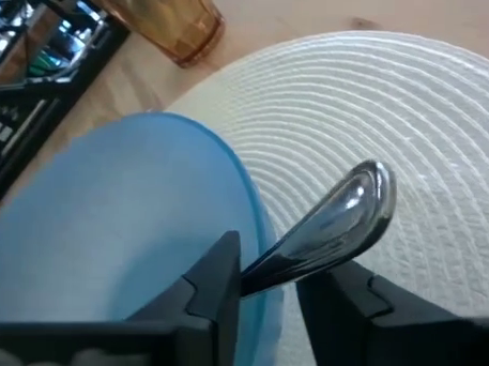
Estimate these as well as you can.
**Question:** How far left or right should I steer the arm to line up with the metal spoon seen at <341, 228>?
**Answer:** 1 centimeter to the right.

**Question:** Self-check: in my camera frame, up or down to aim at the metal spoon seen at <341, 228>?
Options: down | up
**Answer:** up

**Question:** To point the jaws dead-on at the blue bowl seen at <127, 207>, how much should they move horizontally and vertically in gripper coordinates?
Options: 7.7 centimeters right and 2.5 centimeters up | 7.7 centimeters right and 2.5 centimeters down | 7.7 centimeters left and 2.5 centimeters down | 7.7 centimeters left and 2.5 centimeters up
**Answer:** 7.7 centimeters left and 2.5 centimeters down

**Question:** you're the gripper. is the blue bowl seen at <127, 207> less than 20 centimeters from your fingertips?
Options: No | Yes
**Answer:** Yes

